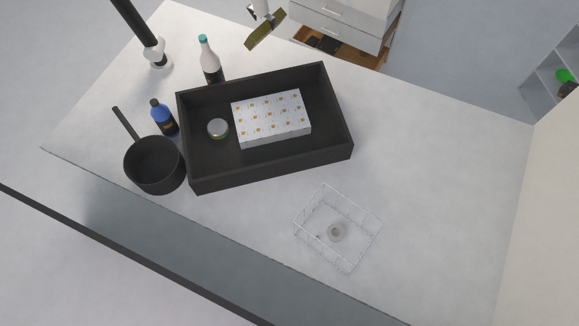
Prompt: Report the depth value at the spot at (320, 112).
Response: 151 centimeters

Prompt: Report the depth value at the bottle at (210, 63).
Response: 138 centimeters

Prompt: Report the depth value at the spot at (298, 143).
Response: 145 centimeters

Prompt: Report the depth value at the pot at (152, 162).
Response: 142 centimeters

Prompt: Report the depth value at the can at (218, 129).
Response: 144 centimeters

